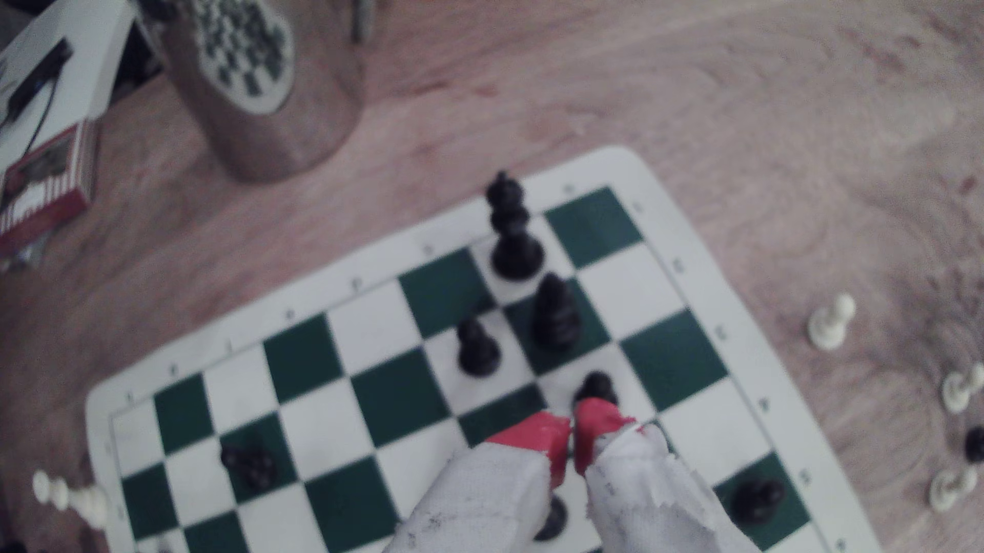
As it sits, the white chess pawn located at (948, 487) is 1.6cm tall.
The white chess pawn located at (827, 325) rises 2.9cm from the table.
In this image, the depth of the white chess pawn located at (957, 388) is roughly 22.5cm.
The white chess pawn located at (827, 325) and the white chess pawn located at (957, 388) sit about 8.4cm from each other.
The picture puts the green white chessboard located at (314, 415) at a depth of 26.4cm.
